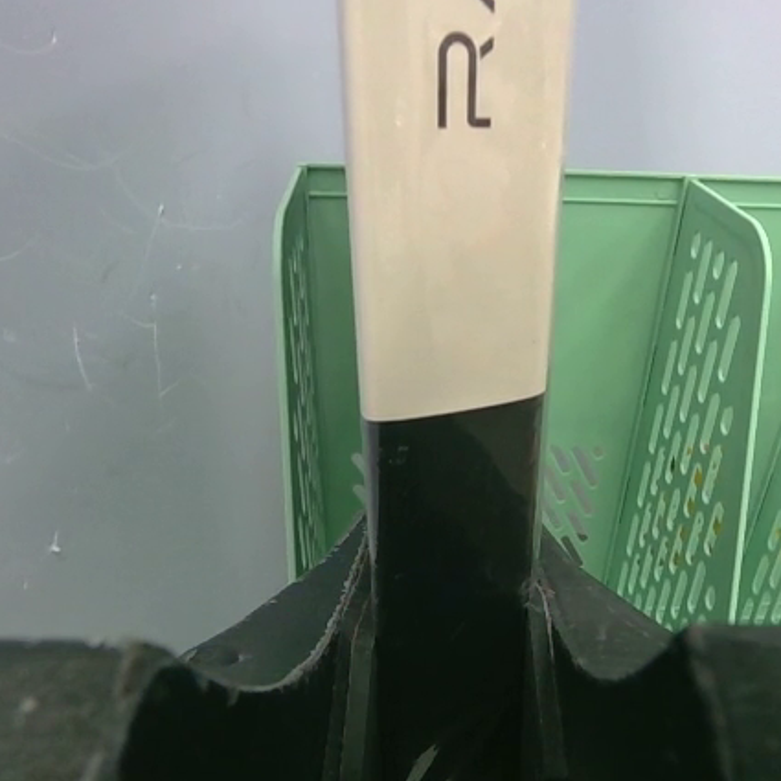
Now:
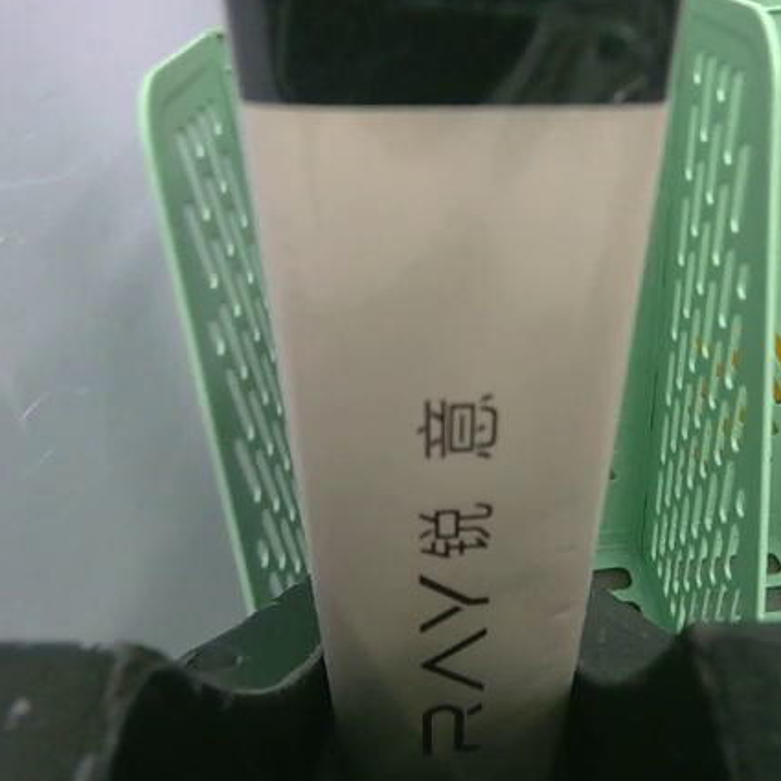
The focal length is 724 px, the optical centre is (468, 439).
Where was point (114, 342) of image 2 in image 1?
[231, 350]
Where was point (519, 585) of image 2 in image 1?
moved
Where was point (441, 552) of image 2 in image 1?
moved
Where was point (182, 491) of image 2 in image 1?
[250, 471]
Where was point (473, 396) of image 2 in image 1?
moved
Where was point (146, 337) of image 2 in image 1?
[252, 350]
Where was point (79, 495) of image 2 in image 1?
[182, 453]
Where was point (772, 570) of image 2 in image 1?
hidden
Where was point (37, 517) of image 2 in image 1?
[153, 461]
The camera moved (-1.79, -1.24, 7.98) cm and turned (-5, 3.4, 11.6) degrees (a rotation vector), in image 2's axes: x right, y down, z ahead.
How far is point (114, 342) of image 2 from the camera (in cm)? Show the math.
Same point in image 1: (231, 350)
Lens distortion: small
With the camera's turn undone = (231, 350) rotated by (5, -3.4, -11.6) degrees = (159, 339)
Shift in x = 159 - 114 = 45 px
Pixels from centre = 159 - 468 = -309 px
Depth = (focal length * move right - pixels from centre * move ahead) / shift = (724 * (-1.79) - (-309) * 7.98) / 45 = (-1295.96 - (-2465.82)) / 45 = 1169.86 / 45 = 26.0 cm
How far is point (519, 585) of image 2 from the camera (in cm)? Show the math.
Same point in image 1: it moved, so can't triangulate
Depth ≈ 6.2 cm
